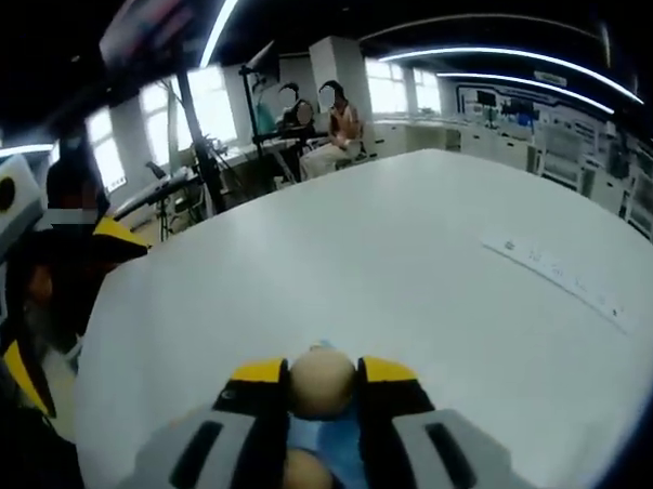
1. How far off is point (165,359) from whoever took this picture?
Roughly 16.3 cm
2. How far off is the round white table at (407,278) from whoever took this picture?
Roughly 22.2 cm
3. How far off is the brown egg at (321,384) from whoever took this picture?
Roughly 9.5 cm
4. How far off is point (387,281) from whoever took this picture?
Roughly 22.3 cm
